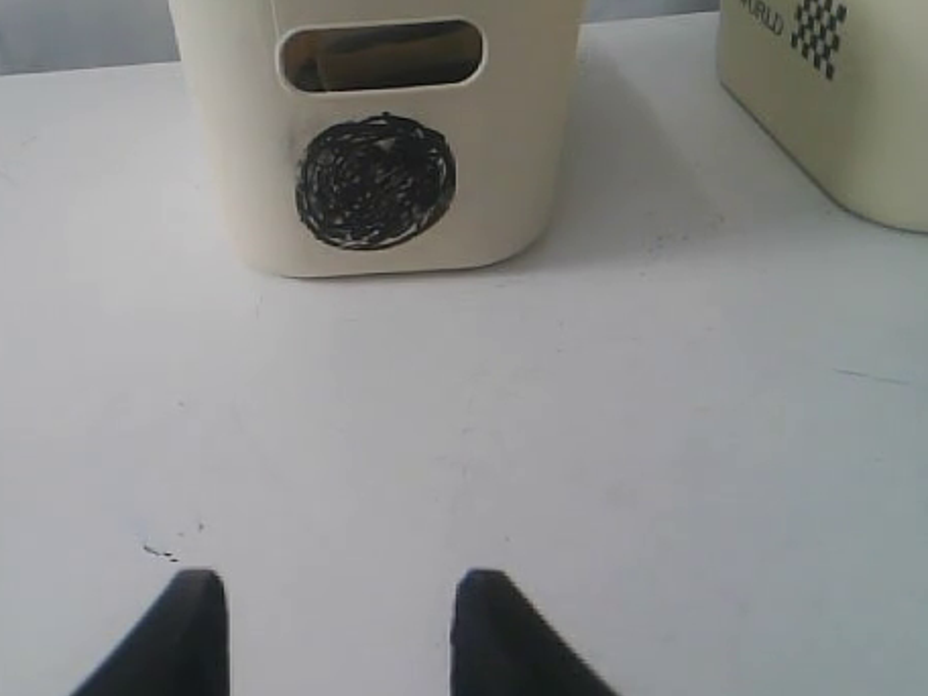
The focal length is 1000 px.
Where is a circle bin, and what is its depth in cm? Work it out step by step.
Position in the image: (371, 133)
Endpoints: (196, 103), (568, 103)
Span in the image = 568 - 196 = 372 px
Physical span ≈ 13.8 cm
Distance = focal length · physical span / span in the image = 1000 · 13.8 / 372 = 37.1 cm
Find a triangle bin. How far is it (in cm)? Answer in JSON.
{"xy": [859, 72], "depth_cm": 38.3}
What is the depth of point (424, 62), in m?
0.37
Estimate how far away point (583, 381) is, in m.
0.36
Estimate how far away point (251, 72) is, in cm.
34.8
